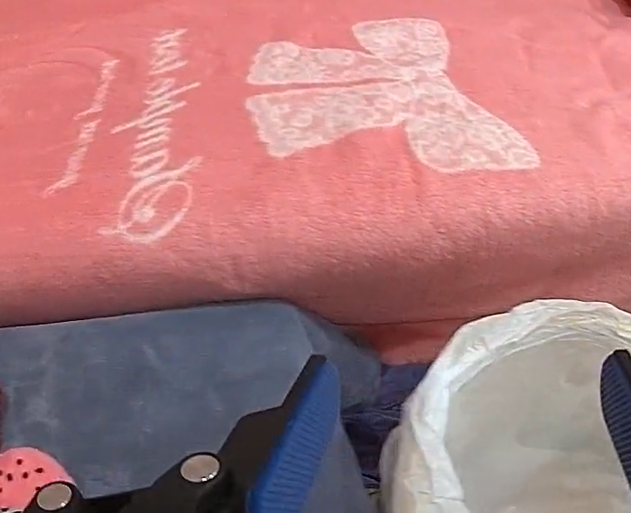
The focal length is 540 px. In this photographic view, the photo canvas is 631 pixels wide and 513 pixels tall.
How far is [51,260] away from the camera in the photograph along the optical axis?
1.045 feet

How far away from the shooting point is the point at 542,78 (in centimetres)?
50.1

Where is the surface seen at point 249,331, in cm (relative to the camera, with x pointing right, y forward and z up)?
(-4.5, 35.0, -4.8)

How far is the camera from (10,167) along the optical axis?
0.357 metres

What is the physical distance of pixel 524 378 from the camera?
0.339 meters

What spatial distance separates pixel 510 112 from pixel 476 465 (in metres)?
0.309

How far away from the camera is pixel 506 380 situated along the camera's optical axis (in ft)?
1.086

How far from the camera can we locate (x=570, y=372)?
344mm

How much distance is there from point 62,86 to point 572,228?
46.2 cm

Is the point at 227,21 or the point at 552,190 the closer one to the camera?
the point at 552,190

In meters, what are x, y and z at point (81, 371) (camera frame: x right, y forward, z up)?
(-0.153, 0.315, -0.072)

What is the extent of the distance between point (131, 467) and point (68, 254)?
0.134m

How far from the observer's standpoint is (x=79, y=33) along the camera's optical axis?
1.673 ft

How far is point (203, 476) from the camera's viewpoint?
8.5 centimetres

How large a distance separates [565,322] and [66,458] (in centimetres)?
31.6

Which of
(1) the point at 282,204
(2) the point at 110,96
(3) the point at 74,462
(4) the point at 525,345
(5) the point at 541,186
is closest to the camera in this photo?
(3) the point at 74,462

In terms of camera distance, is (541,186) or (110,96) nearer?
(541,186)
